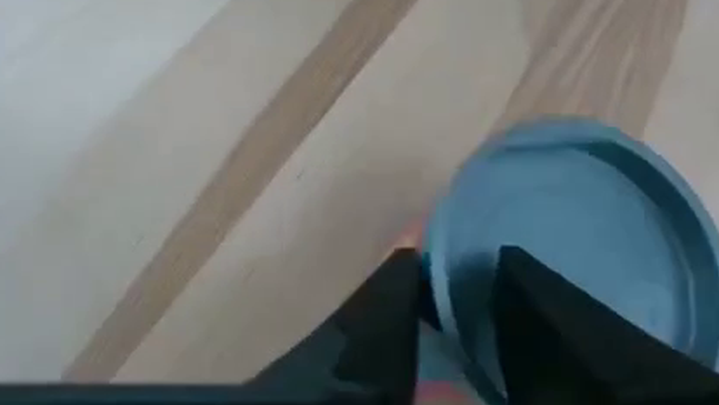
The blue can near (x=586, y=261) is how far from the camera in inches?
4.3 inches
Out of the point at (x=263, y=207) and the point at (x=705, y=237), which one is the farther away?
the point at (x=263, y=207)
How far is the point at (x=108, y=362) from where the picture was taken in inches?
5.2 inches
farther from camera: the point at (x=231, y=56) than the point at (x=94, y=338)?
yes
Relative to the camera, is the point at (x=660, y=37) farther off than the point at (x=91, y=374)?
yes
